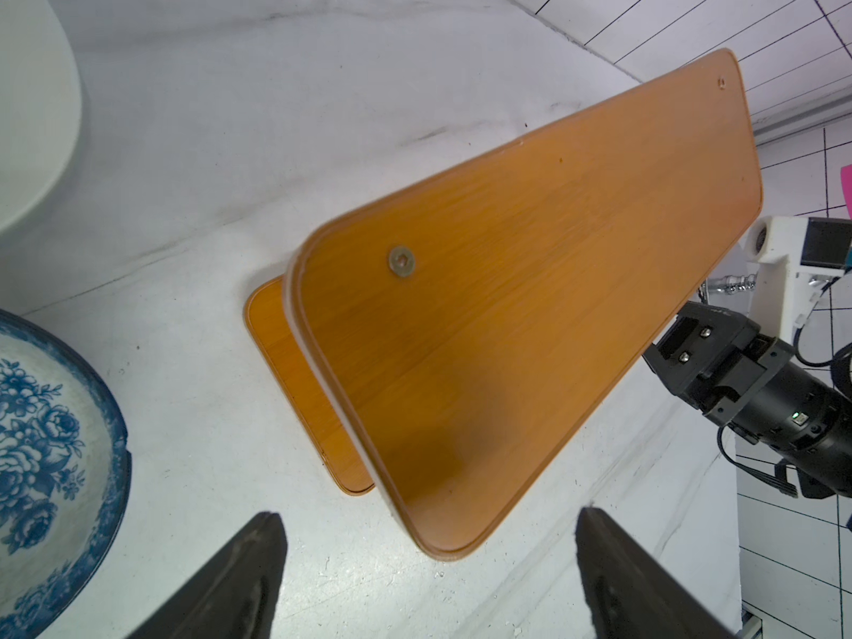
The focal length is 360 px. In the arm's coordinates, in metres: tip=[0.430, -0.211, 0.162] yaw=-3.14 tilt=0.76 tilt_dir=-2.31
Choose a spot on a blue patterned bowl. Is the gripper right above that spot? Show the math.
Blue patterned bowl: pixel (9, 458)
Going straight down, the gripper lands at: (417, 521)
Error right in the image ≈ -0.115 m
Error up in the image ≈ 0.001 m
Image right, in the arm's axes = (cos(yaw), sin(yaw)) = (cos(-3.14), sin(-3.14)) = (-1.000, -0.002)
Image up, in the arm's axes = (-sin(yaw), cos(yaw)) = (0.002, -1.000)
Move = error right * image right + error up * image up = -0.115 * (-1.000, -0.002) + 0.001 * (0.002, -1.000) = (0.115, -0.001) m
New position = tip + move = (0.430, -0.211) + (0.115, -0.001) = (0.545, -0.212) m
Length of the move = sqrt(0.115^2 + (-0.001)^2) = 0.115 m
Lined up (within 0.02 m)? 0.115 >= 0.02, so no
